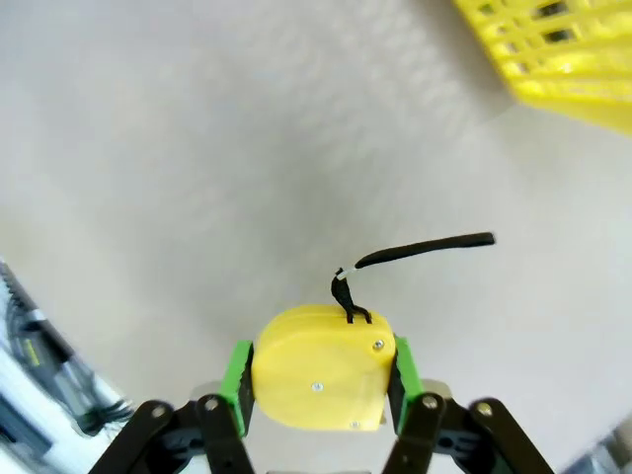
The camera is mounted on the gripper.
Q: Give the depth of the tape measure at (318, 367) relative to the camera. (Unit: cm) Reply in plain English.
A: The tape measure at (318, 367) is at a depth of 12.0 cm.
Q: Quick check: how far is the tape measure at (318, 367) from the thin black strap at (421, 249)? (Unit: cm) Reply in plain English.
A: The actual distance between the tape measure at (318, 367) and the thin black strap at (421, 249) is close to 12.3 cm.
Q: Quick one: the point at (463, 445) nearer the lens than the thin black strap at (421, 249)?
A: yes
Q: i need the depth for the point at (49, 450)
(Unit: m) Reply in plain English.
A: Along the camera's viewing axis, the point at (49, 450) is 0.456 m out.
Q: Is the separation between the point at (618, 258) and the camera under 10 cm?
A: no
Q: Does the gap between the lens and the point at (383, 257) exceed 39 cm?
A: no
